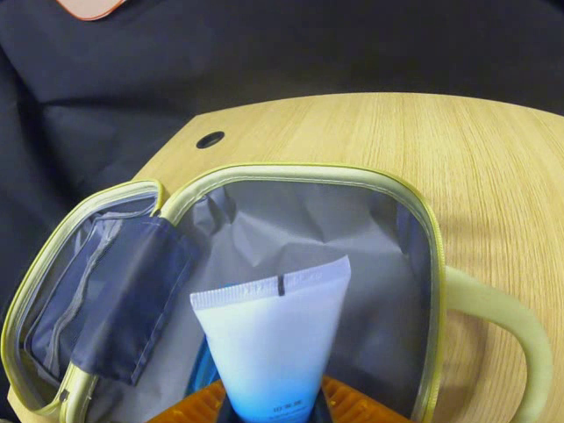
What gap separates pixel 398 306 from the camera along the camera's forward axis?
0.165 m

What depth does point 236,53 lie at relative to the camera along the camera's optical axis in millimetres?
394

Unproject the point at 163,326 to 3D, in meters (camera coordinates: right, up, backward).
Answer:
(-0.093, -0.100, -0.188)

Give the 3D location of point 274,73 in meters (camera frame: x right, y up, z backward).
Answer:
(-0.009, 0.268, -0.423)

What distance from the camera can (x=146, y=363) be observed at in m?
0.166

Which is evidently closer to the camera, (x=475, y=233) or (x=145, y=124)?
(x=475, y=233)

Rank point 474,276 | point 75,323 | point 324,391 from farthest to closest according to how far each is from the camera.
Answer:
point 75,323
point 474,276
point 324,391

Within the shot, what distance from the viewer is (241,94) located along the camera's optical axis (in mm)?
483

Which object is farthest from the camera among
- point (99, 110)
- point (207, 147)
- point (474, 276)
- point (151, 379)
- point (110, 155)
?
point (110, 155)

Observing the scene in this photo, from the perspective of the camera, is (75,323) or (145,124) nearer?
(75,323)

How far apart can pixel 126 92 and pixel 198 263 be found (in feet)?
1.720

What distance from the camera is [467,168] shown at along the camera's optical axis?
0.256 m

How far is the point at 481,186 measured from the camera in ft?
0.771

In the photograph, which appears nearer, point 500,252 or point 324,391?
point 324,391

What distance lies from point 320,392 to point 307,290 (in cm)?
7.4

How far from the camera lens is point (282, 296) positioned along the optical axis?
0.239 ft

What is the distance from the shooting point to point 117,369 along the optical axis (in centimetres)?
14.2

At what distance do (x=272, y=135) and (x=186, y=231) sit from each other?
0.251 m

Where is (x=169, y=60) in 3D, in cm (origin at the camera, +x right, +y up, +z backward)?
(-19.6, 32.7, -41.6)

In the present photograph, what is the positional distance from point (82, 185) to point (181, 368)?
72.5 cm

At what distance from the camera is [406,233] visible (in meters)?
0.184

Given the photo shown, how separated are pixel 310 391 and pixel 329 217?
152 millimetres

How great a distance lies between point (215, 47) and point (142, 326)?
1.515ft
